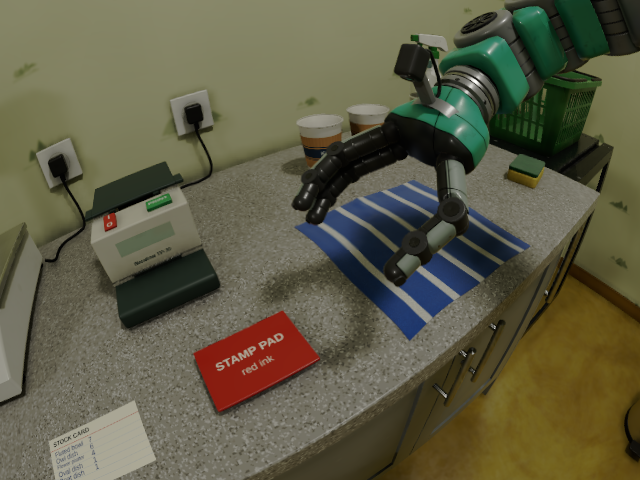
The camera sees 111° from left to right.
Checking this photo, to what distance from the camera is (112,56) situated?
0.491 meters

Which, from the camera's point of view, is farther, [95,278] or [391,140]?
[95,278]

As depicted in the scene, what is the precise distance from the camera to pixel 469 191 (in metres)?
0.566

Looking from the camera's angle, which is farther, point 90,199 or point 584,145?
point 584,145

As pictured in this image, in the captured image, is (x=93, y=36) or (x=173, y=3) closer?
(x=93, y=36)

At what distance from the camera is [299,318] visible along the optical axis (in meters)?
0.367

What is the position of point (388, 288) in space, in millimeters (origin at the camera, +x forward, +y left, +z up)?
(392, -83, -59)

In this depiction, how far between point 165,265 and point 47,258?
0.357 metres

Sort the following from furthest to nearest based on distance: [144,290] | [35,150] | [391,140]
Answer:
[35,150]
[144,290]
[391,140]

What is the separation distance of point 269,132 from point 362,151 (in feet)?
1.818

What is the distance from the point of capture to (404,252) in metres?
0.213

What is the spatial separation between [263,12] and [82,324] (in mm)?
700

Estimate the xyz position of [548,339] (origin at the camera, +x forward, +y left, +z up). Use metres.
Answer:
(1.240, -1.065, -0.464)

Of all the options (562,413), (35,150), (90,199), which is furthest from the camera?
(562,413)

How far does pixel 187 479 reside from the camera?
8.63 inches

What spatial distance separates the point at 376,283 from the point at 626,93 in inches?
61.54

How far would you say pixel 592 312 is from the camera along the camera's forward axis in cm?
129.8

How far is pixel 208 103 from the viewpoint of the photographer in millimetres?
647

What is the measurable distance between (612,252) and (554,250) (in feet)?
4.701

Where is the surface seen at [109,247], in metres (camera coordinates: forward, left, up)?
(0.362, 0.267, -0.010)

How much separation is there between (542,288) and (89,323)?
3.112 feet

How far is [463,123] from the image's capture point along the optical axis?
224 mm

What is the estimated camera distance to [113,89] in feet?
1.725
